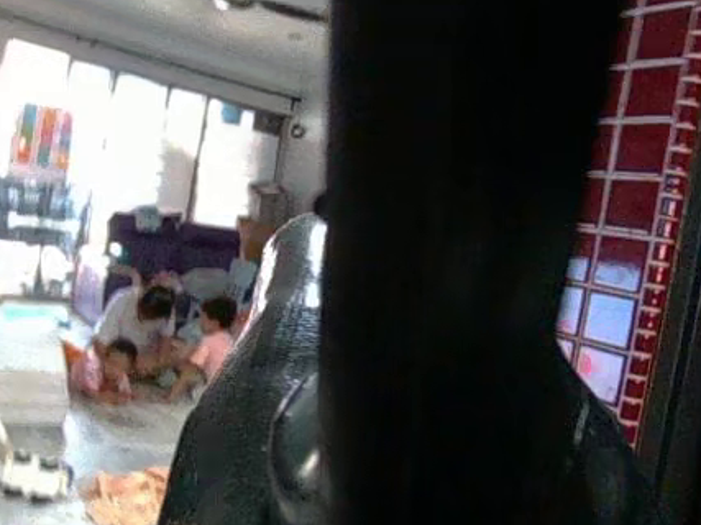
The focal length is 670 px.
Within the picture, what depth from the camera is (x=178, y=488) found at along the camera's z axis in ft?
0.224

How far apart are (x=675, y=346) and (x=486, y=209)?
2.013ft

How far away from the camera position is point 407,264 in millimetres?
59

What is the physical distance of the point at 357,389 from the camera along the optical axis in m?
0.063

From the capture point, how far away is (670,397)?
1.994ft

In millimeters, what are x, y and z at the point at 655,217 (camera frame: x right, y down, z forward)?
(271, -40, 602)

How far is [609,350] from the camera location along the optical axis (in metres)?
0.615

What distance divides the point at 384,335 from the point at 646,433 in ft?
2.023

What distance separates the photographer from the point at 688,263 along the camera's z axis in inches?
23.57

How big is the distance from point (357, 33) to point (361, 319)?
2.5 centimetres

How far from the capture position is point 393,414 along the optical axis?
62mm

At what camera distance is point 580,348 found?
24.98 inches

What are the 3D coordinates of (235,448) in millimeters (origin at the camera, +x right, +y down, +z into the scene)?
(-12, 19, 68)

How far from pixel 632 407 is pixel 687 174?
210 mm

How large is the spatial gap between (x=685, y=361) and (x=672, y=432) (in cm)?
6.5

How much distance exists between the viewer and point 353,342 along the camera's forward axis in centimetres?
6.2

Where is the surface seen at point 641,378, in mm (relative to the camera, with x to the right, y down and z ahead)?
(254, 101, 597)

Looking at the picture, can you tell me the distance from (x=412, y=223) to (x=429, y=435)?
0.063ft
